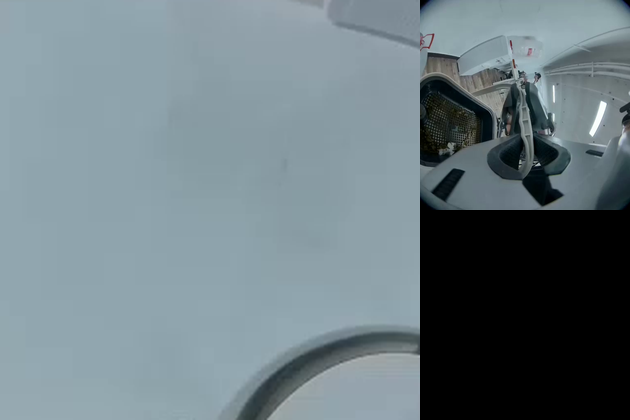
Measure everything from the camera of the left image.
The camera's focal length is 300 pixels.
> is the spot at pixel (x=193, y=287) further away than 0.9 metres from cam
Nope.
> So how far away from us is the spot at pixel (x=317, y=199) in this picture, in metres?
Roughly 0.678 metres.
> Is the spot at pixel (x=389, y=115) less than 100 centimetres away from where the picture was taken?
Yep.
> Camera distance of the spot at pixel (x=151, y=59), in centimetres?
Roughly 78.7 centimetres.
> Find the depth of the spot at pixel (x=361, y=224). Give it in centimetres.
Roughly 65.6 centimetres.
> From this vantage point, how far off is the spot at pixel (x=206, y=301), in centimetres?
Roughly 67.9 centimetres.
